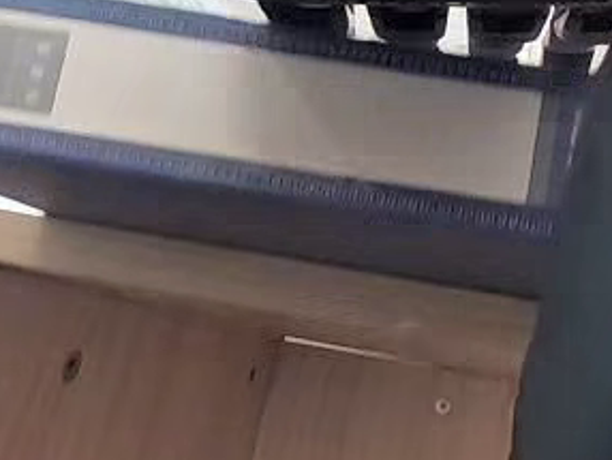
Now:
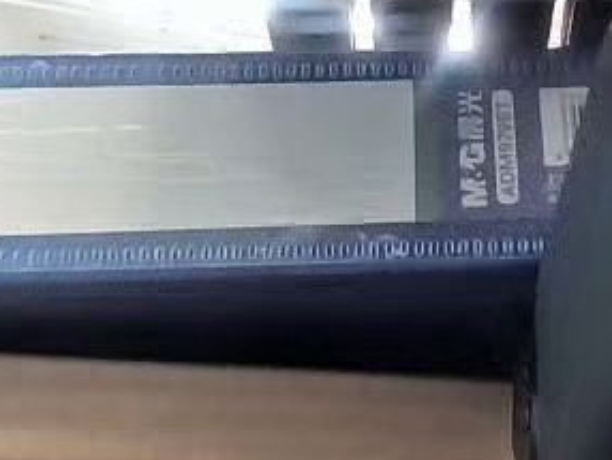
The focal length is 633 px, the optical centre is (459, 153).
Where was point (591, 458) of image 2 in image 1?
on the gripper
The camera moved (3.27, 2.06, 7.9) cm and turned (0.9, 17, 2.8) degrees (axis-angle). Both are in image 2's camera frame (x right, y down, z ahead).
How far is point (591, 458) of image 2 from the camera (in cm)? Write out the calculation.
Same point in image 1: it moves with the camera, so can't triangulate
Depth by eye ~ 6.0 cm
